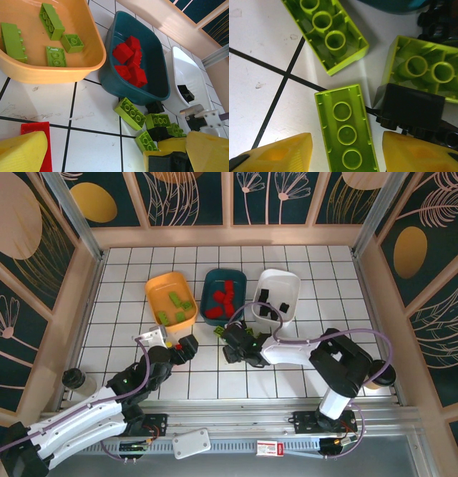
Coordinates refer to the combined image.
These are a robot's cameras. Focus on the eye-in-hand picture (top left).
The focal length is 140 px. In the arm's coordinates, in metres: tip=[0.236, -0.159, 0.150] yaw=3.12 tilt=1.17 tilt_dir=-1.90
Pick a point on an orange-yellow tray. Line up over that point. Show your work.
Orange-yellow tray: at (53, 73)
Where the gripper would land: (54, 161)
Offset right in the image: about -0.039 m
Offset up in the image: about 0.099 m
Image right, in the arm's axes = (cos(yaw), sin(yaw)) = (cos(3.12), sin(3.12)) = (-1.000, 0.022)
Image up, in the arm's axes = (-sin(yaw), cos(yaw)) = (-0.022, -1.000)
Move = offset right * image right + offset up * image up = -0.039 * (-1.000, 0.022) + 0.099 * (-0.022, -1.000) = (0.037, -0.100) m
Goal = tip + move = (0.236, -0.159) + (0.037, -0.100) = (0.273, -0.259) m
Distance to move = sqrt(0.037^2 + (-0.100)^2) = 0.107 m
Lined up before moving (within 0.02 m)? 0.107 >= 0.02, so no
